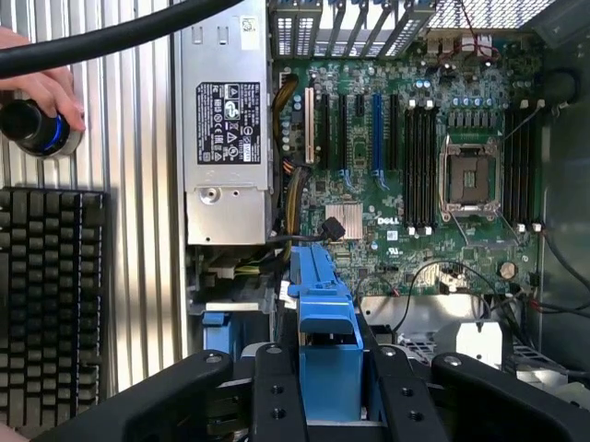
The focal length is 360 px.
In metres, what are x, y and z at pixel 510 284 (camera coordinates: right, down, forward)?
(0.274, 0.076, 0.457)

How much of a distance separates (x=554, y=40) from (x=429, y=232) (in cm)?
24.1

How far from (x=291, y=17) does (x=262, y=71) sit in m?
0.089

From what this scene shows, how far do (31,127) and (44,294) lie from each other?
0.635 feet

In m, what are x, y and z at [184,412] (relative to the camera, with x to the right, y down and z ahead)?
(-0.028, 0.047, 0.091)

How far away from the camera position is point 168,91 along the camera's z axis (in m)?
0.448

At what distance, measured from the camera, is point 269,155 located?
31.1 cm

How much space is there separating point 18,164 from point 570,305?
0.678m

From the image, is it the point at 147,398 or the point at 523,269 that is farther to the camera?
the point at 523,269

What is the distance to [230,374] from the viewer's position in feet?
0.331

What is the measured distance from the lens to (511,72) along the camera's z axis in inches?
17.37

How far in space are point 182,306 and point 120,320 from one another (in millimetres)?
228

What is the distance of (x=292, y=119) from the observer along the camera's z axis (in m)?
0.430

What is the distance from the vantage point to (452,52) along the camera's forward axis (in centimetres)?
42.3

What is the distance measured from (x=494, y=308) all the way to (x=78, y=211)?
53.6 centimetres

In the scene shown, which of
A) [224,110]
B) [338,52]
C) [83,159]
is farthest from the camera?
[83,159]

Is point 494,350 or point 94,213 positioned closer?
point 494,350

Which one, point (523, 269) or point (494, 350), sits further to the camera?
point (523, 269)

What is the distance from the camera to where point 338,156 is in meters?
0.433

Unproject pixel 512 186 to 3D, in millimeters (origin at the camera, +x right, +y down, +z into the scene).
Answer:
(270, -48, 447)

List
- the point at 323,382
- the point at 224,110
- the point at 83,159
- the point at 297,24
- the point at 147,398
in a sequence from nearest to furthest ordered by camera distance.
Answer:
the point at 147,398, the point at 323,382, the point at 224,110, the point at 297,24, the point at 83,159

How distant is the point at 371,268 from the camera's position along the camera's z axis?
45.2 centimetres

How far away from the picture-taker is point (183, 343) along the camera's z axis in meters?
0.297
